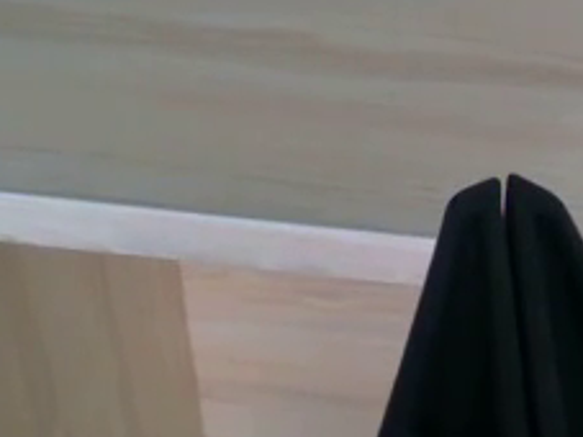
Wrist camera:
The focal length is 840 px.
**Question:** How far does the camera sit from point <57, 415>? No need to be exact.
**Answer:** Around 633 mm

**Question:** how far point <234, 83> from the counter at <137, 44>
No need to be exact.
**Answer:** Around 50 mm

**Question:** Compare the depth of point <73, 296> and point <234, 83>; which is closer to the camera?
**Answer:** Point <234, 83>

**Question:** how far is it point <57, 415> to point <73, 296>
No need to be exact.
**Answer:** Around 85 mm

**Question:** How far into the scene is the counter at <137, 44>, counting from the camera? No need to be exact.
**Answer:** Around 359 mm

